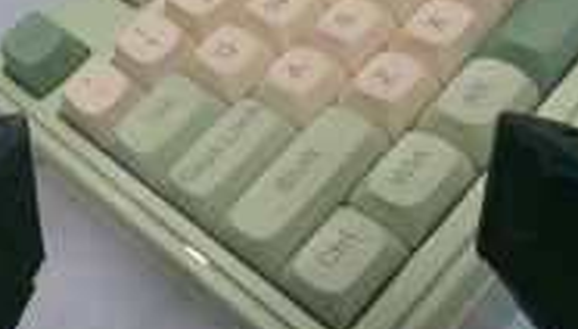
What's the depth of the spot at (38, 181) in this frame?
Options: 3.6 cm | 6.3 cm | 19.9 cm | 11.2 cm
19.9 cm
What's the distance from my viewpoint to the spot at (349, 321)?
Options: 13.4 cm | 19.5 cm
13.4 cm
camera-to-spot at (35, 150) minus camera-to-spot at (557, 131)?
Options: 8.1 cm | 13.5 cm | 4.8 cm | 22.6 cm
8.1 cm
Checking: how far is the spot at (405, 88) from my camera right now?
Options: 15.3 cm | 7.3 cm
15.3 cm
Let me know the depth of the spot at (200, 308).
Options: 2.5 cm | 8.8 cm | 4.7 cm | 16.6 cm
16.6 cm
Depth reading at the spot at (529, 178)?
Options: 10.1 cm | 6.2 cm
10.1 cm
